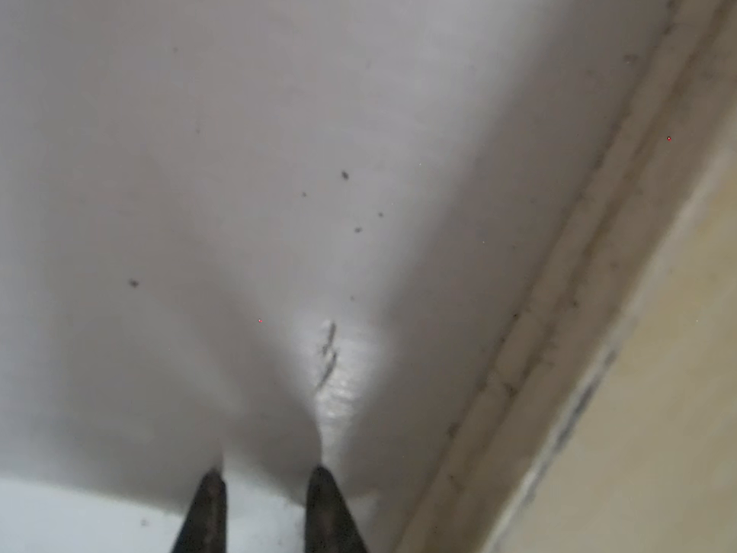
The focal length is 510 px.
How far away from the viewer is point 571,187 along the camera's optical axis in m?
0.090

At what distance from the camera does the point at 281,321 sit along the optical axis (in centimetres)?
8.8

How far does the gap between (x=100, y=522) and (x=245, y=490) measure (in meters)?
0.027

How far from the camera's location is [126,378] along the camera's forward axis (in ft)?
0.276

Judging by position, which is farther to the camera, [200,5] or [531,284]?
[531,284]

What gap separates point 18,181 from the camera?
0.065 m

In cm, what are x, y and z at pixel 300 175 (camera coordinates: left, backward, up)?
(1.1, -7.7, 1.5)

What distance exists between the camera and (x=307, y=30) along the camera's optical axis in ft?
0.223

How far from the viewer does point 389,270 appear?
8.9cm

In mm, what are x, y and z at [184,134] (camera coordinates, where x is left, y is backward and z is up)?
(27, -70, 19)

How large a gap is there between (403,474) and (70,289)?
70 mm

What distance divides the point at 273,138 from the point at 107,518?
73 mm

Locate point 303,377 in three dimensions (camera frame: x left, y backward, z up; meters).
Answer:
(0.012, -0.093, -0.016)

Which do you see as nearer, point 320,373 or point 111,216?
point 111,216

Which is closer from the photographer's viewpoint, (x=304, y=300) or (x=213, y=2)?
(x=213, y=2)

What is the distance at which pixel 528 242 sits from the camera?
93 millimetres

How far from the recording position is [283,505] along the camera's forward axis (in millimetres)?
104

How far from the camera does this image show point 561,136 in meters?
0.085

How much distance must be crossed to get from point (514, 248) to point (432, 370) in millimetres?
25

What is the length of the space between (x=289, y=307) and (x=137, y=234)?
27 millimetres

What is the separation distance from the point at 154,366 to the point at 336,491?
0.036 meters
